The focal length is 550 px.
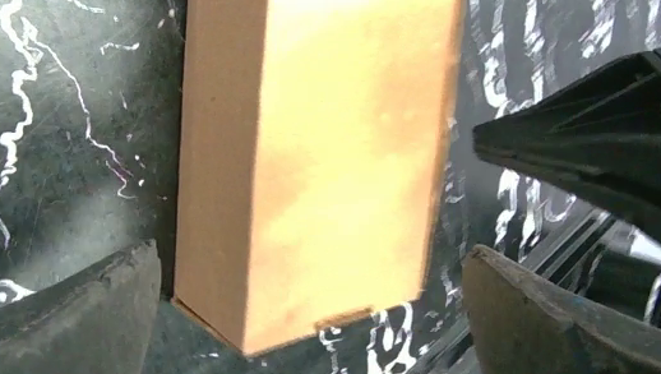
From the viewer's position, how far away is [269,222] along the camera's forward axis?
17.3 cm

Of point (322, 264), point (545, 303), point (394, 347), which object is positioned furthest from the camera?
point (394, 347)

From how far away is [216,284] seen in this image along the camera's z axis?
0.613 ft

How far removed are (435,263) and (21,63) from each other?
255 millimetres

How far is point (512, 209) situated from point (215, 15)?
0.286 m

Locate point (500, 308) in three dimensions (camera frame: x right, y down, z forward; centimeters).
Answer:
(3.7, 2.6, 11.9)

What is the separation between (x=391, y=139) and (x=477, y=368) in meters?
0.282

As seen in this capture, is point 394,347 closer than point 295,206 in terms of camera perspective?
No

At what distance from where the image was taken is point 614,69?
0.242m

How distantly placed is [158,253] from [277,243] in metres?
0.054

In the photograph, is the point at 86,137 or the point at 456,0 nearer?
the point at 86,137

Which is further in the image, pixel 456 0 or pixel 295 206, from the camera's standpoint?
pixel 456 0

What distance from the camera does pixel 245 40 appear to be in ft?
0.542

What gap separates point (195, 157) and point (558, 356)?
13.7 cm

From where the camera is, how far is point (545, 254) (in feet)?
1.493

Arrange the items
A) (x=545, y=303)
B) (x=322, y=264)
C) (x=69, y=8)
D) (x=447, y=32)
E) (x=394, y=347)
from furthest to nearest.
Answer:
(x=394, y=347)
(x=447, y=32)
(x=322, y=264)
(x=69, y=8)
(x=545, y=303)

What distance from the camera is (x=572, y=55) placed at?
41.5 centimetres

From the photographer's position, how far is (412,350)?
1.131ft

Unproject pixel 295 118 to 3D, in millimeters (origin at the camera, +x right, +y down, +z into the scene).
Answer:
(-11, -21, 172)

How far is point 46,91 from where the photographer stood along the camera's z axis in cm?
16.5

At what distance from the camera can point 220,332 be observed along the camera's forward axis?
18.8 centimetres

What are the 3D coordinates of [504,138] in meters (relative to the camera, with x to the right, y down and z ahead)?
(0.079, -0.022, 0.252)

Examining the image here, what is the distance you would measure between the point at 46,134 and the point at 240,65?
0.064 m
